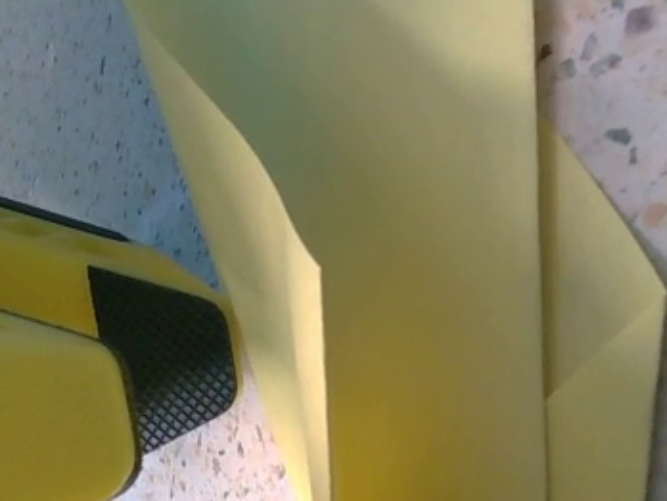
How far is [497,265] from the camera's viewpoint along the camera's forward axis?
87 mm

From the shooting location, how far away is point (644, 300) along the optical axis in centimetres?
7.3

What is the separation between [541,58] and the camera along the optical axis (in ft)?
0.29

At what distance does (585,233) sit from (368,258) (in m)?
0.03

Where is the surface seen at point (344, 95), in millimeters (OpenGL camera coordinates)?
(2, 22, -112)

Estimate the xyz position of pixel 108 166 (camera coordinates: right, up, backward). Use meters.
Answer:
(-0.061, 0.023, -0.205)

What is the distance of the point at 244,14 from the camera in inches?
5.49

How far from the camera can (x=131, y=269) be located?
0.11 meters

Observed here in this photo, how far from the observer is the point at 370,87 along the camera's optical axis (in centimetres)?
10.7

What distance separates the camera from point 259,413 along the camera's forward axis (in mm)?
130

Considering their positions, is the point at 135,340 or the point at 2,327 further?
the point at 135,340

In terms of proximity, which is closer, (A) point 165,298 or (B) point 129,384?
(B) point 129,384

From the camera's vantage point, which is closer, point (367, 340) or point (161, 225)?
point (367, 340)

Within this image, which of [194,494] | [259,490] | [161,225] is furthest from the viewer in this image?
[161,225]

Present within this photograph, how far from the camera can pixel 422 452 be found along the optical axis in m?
0.09

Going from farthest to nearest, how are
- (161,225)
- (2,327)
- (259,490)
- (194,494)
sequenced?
(161,225), (194,494), (259,490), (2,327)

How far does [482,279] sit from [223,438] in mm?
72

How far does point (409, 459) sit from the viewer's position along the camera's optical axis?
9.4cm

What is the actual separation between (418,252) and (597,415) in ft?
0.10

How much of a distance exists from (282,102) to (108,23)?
0.11m

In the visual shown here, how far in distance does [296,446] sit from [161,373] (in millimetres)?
26

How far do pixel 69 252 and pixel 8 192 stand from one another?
209 millimetres

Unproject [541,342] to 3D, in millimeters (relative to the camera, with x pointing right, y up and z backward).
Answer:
(22, -10, -81)
